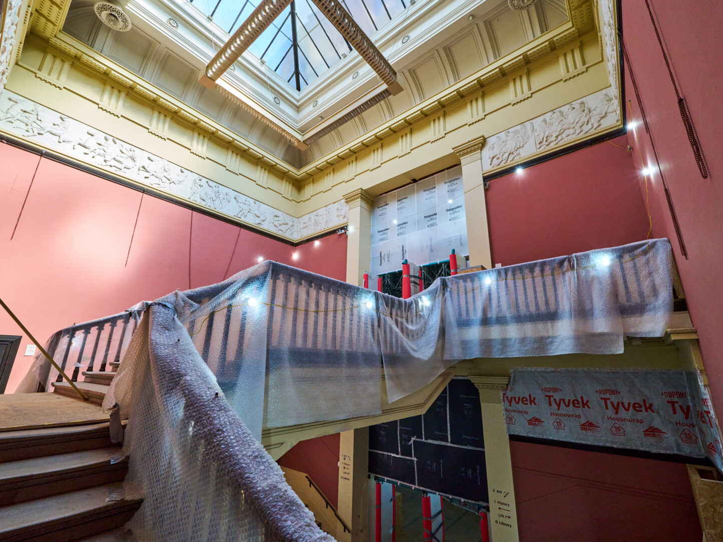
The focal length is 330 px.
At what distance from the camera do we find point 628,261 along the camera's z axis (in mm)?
2594

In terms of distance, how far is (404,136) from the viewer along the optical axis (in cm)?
607

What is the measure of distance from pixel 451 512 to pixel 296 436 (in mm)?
5775

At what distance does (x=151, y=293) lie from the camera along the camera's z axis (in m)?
5.01

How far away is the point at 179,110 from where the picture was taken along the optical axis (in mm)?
5727

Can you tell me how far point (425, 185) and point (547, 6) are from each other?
9.55 feet

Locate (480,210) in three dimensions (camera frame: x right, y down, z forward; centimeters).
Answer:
(173, -87, 473)

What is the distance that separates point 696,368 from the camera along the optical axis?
7.49 ft

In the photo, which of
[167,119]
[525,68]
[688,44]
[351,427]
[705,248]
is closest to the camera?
[688,44]

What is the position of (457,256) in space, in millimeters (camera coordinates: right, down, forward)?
(1517, -225, 5118)

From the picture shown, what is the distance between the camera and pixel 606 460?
323 cm

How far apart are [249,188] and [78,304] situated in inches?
132

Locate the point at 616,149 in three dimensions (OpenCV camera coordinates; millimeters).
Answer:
(3034, -1438, 3809)

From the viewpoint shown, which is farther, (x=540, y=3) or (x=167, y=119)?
(x=167, y=119)

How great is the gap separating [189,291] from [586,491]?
13.5ft

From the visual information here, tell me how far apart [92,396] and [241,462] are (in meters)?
2.21

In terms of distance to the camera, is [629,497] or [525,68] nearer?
[629,497]

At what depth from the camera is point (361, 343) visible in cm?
271

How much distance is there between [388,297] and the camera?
3.03 metres

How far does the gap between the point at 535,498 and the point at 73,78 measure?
8085 millimetres

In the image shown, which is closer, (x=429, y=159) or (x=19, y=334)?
(x=19, y=334)

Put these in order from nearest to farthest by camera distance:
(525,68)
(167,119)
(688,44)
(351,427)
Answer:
(688,44) → (351,427) → (525,68) → (167,119)

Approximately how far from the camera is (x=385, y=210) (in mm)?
6365
